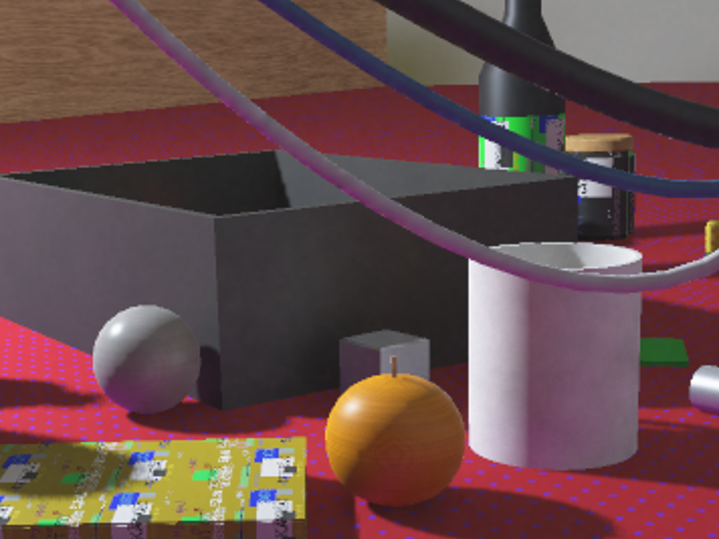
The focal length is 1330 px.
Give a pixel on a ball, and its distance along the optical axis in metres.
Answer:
(146, 360), 0.779 metres

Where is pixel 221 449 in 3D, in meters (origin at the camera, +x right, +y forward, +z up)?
(-0.070, 0.672, -0.092)

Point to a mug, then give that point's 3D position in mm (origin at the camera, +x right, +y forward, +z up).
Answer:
(554, 362), at (99, 687, -47)

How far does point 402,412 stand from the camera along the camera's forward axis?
0.62m

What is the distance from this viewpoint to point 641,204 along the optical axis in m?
1.74

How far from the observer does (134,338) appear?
2.566 ft

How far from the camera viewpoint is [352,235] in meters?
0.86

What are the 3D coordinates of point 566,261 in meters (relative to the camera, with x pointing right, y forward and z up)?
(0.116, 0.763, 0.004)

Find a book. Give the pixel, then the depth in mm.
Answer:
(114, 505), 590 mm

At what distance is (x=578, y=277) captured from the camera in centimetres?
47.8

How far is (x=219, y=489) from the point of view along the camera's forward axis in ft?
2.00

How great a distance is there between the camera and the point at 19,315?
108.4 cm

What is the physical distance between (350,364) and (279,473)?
0.20 meters

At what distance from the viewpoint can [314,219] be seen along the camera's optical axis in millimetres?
839
